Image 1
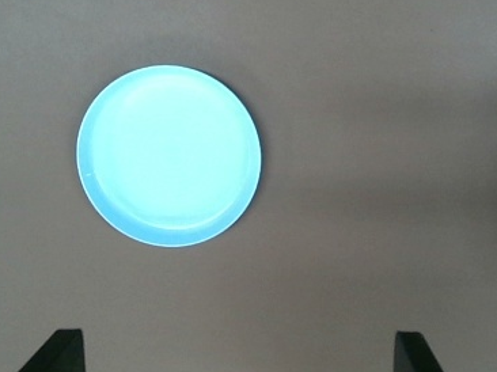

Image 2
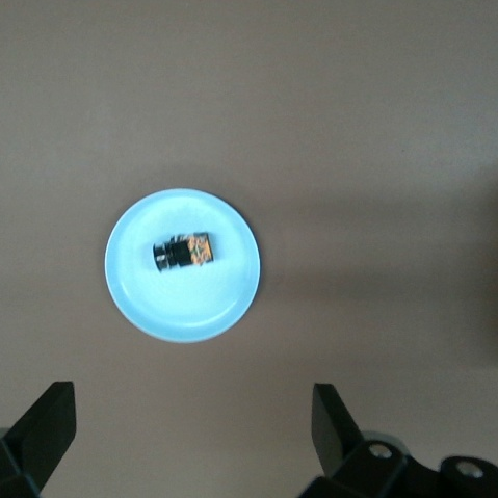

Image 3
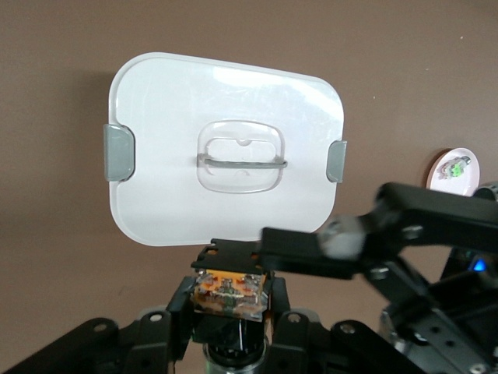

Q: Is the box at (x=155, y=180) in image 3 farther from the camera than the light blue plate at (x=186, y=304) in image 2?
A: no
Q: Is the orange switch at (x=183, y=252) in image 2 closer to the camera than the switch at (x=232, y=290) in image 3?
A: no
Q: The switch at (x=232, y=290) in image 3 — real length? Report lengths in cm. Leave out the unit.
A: 3.2
